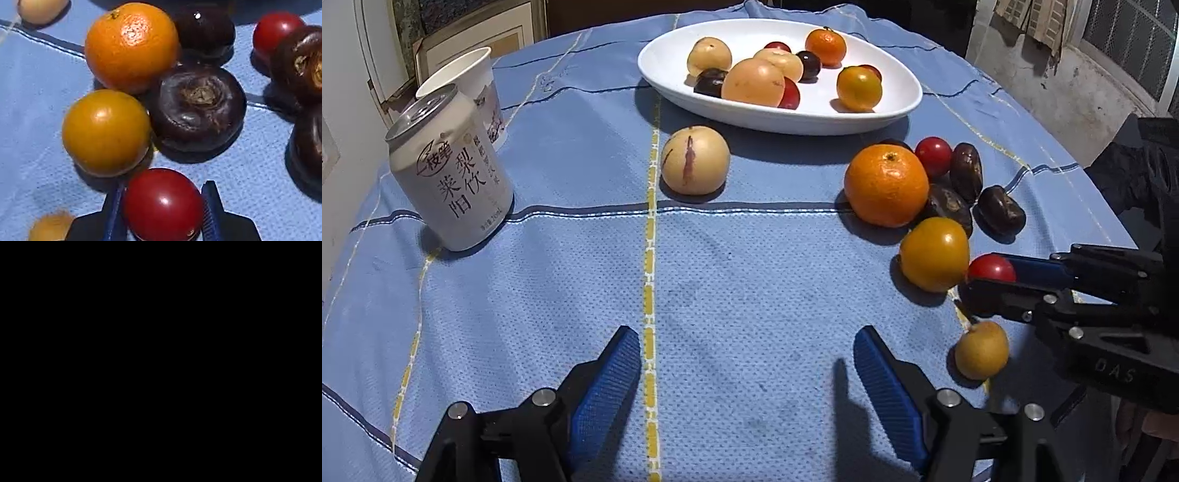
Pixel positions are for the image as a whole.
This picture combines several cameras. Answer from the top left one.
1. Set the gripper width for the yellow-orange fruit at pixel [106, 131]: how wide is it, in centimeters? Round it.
4cm
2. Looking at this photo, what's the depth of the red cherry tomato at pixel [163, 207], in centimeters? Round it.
11cm
